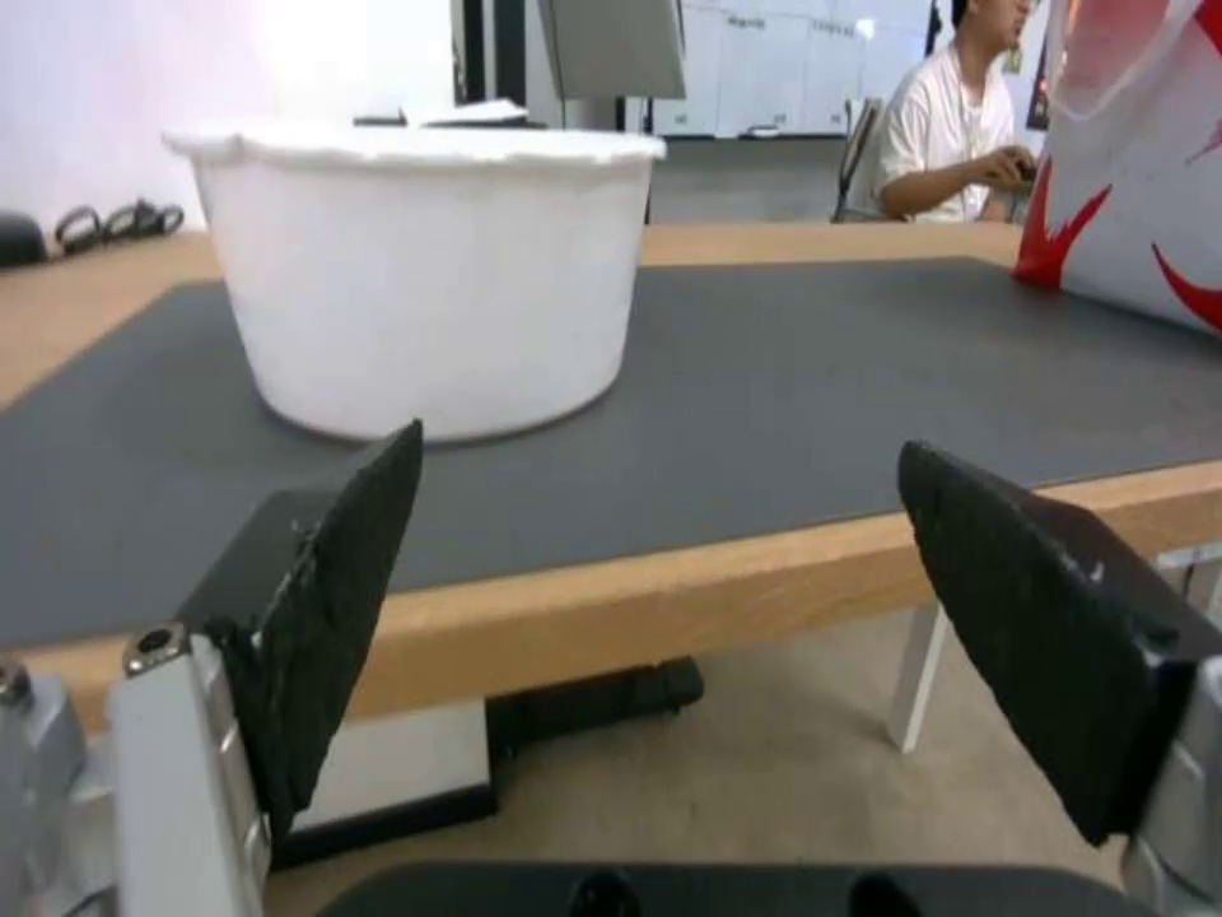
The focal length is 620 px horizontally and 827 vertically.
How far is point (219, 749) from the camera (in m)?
0.069
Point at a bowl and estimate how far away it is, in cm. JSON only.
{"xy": [420, 268], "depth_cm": 22.3}
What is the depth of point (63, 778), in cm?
7.1
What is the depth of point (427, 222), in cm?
21.6
